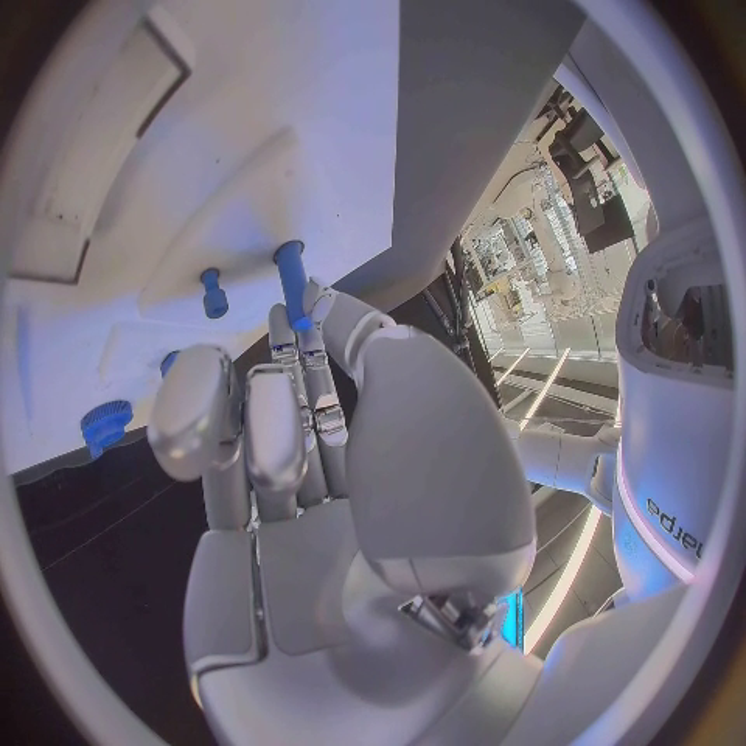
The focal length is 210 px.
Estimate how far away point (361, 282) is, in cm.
27.5
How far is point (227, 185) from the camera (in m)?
0.063
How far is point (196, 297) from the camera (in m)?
0.104
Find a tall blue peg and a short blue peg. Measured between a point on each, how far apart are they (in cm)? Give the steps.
Tall blue peg: pixel (289, 275), depth ≈ 11.8 cm
Short blue peg: pixel (212, 289), depth ≈ 9.2 cm
Offset across the image ≈ 3.8 cm
Depth offset = 11.8 − 9.2 = 2.6 cm
Straight-line distance = √(offset across the image² + depth offset²) = √(3.8² + 2.6²) = 4.6 cm
